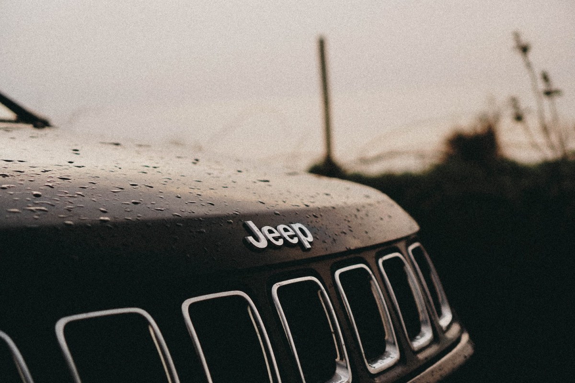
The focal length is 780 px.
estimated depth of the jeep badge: 1.10 m
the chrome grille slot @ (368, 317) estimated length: 0.17 m
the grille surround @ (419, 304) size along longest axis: 0.17 m
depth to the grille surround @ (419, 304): 1.33 m
